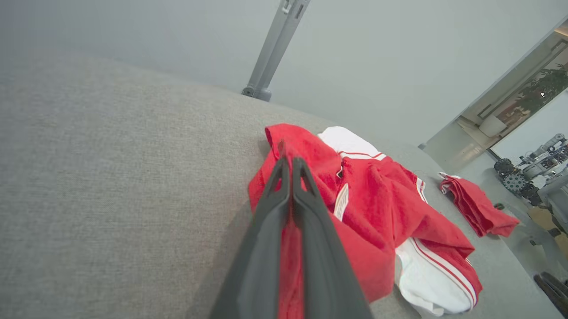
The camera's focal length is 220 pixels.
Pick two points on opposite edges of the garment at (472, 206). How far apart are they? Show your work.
Actual size ≈ 16.9 cm
Endpoints: (442, 181), (508, 236)
Size in the image = √((508 - 442)² + (236 - 181)²) = 86 px
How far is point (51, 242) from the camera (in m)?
0.122
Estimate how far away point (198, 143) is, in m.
0.229
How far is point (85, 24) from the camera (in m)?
0.441
